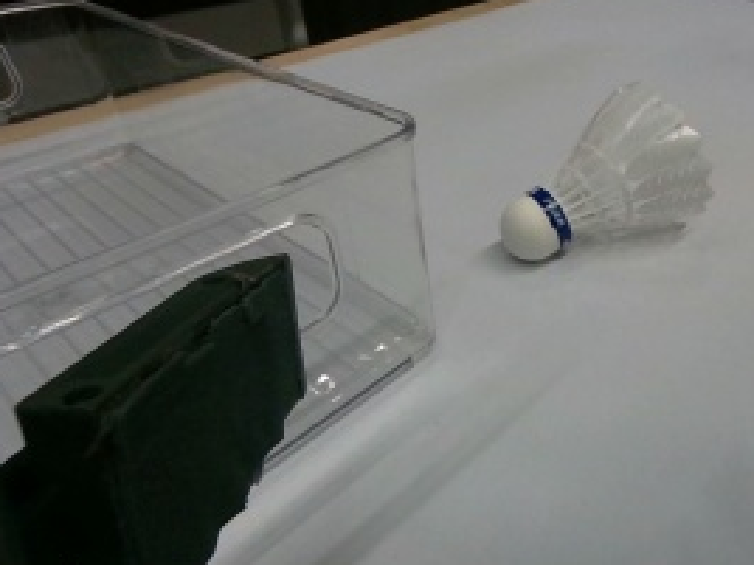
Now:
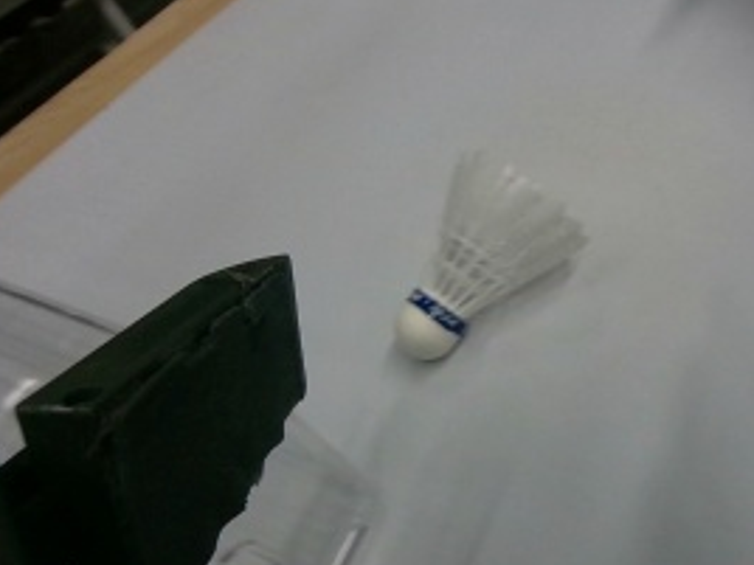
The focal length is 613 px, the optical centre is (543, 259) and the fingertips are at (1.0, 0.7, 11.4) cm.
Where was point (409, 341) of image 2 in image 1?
[514, 228]
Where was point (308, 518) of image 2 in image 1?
[357, 343]
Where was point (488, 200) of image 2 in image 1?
[630, 118]
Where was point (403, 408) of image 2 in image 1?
[484, 291]
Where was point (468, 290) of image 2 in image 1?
[585, 197]
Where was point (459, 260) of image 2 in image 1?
[587, 166]
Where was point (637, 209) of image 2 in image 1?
out of view
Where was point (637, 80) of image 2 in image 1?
out of view
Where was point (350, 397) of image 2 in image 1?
[434, 271]
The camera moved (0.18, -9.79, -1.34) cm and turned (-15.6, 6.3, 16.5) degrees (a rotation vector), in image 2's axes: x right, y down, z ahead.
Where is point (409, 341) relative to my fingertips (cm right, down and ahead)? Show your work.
In image 1: (514, 228)
Lens distortion: small
With the camera's turn undone = (514, 228) rotated by (15.6, -6.3, -16.5) degrees = (410, 75)
Parallax in y = 75 − 341 = -266 px
Pixels from centre = 75 − 259 = -184 px
Depth = (focal length × move down − pixels from centre × move ahead) ÷ parallax = (613 × (-9.79) − (-184) × (-1.34)) ÷ (-266) = (-6001.27 − 246.56) ÷ (-266) = -6247.83 ÷ (-266) = 23.5 cm
Right of the camera = (x − centre x) × depth ÷ focal length = (409 − 543) × 23.5 ÷ 613 = -5.1 cm
Down from the camera = (y − centre y) × depth ÷ focal length = (341 − 259) × 23.5 ÷ 613 = 3.1 cm
Offset = (right, down, depth) − fingertips = (-5.1, 3.1, 23.5) − (1.0, 0.7, 11.4) = (-6.1, 2.4, 12.1) cm
Is that point where the fingertips would close? no
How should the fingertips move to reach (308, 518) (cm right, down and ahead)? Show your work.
In image 1: (357, 343)
Lens distortion: small
With the camera's turn undone = (357, 343) rotated by (15.6, -6.3, -16.5) degrees = (293, 238)
Parallax in y = 238 − 518 = -280 px
Pixels from centre = 238 − 259 = -21 px
Depth = (focal length × move down − pixels from centre × move ahead) ÷ parallax = (613 × (-9.79) − (-21) × (-1.34)) ÷ (-280) = (-6001.27 − 28.14) ÷ (-280) = -6029.41 ÷ (-280) = 21.5 cm
Right of the camera = (x − centre x) × depth ÷ focal length = (308 − 543) × 21.5 ÷ 613 = -8.2 cm
Down from the camera = (y − centre y) × depth ÷ focal length = (518 − 259) × 21.5 ÷ 613 = 9.1 cm
Offset = (right, down, depth) − fingertips = (-8.2, 9.1, 21.5) − (1.0, 0.7, 11.4) = (-9.2, 8.4, 10.1) cm
Is that point where the fingertips would close? no
